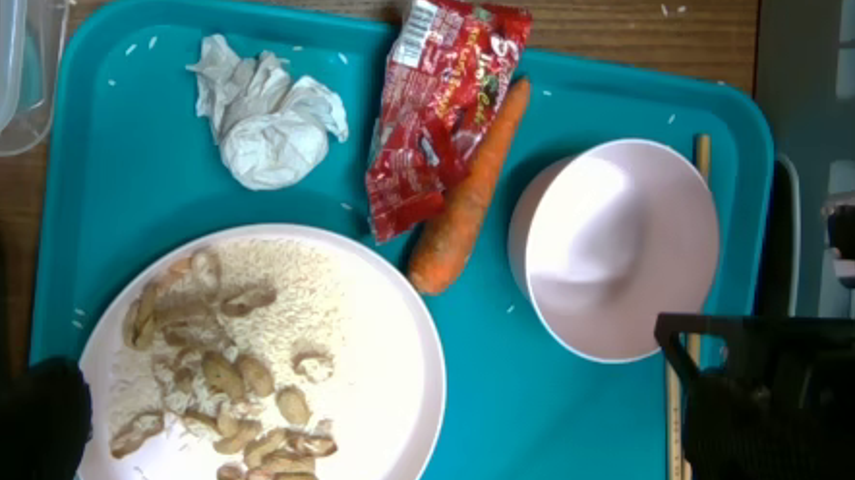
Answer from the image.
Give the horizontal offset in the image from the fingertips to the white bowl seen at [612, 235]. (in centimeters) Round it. 14 centimeters to the right
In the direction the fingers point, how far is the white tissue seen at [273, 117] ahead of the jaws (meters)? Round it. ~0.21 meters
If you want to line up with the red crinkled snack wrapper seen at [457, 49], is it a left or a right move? right
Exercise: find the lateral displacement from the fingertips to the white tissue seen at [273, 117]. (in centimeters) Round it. 5 centimeters to the left
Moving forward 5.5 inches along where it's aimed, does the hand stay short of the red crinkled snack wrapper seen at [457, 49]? yes
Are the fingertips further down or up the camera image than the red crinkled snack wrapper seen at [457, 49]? down
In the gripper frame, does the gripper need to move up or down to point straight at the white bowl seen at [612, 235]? down
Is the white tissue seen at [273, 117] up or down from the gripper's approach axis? down
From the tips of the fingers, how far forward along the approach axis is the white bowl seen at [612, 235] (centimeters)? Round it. ~25 centimeters
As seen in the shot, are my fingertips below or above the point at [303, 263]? below
